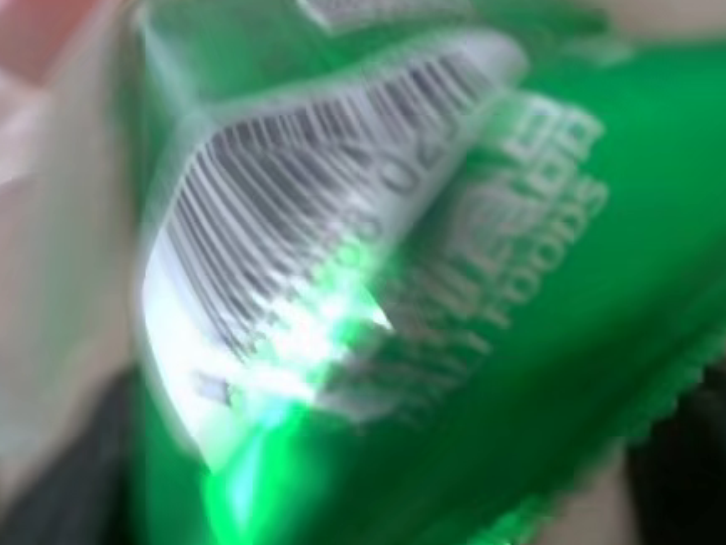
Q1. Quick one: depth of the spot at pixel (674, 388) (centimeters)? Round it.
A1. 7 cm

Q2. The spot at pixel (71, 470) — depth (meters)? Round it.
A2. 0.06 m

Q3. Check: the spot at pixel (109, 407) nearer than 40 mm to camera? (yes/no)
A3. no

